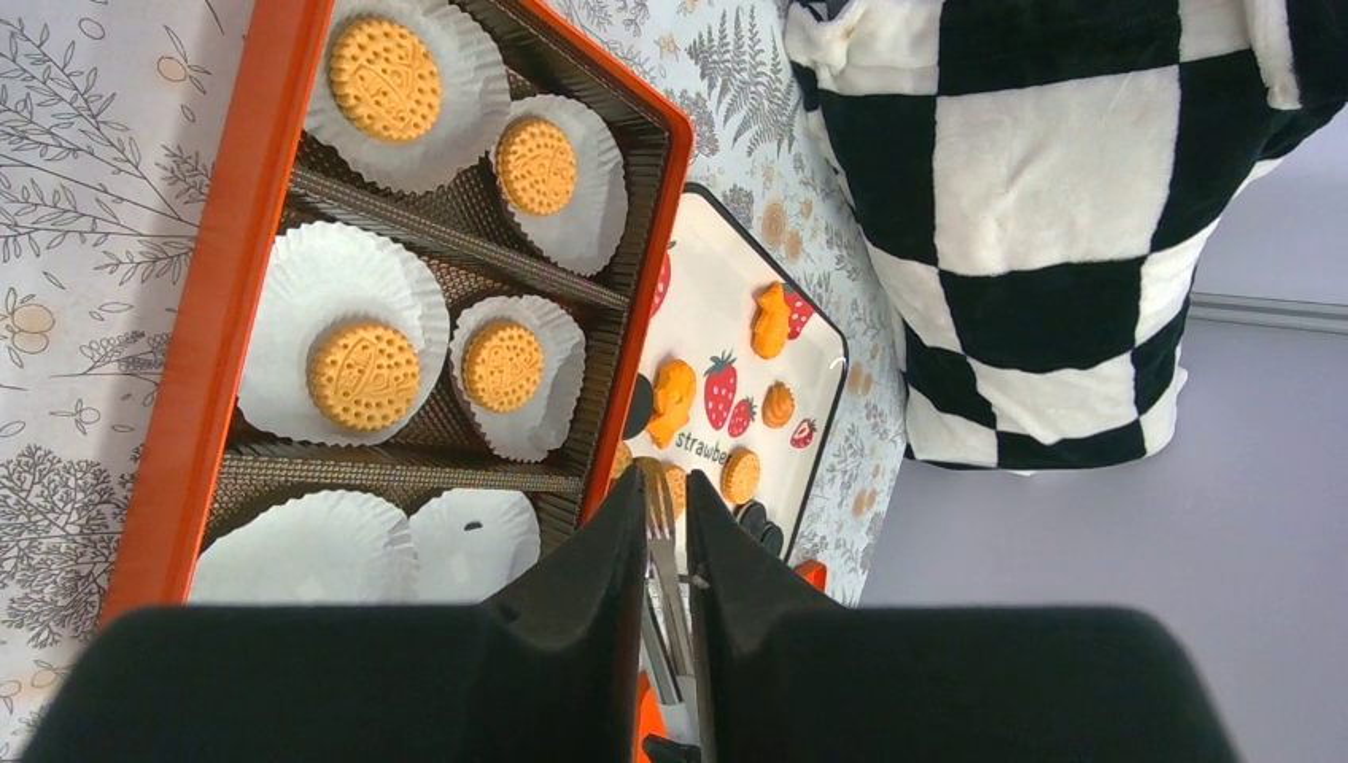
- Imagine someone sliding the round cookie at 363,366 over to the white strawberry tray at 722,269. Right or left, in the image?
- Right.
- Could you work out how the white strawberry tray at 722,269 must move to reach the white paper liner at 414,166, in terms of the camera's left/right, up/down and forward/back? A rough figure will do.
- Left by 152 mm, up by 8 mm, back by 220 mm.
- Is the width of the round cookie greater than 20 mm? Write 1 for yes and 0 for no.
- 1
- What is the camera-frame offset (left/right, up/down, forward/back) of the orange box at 199,441 relative to the round cookie at 363,366? A rough figure will do.
- Left by 21 mm, down by 27 mm, back by 73 mm.
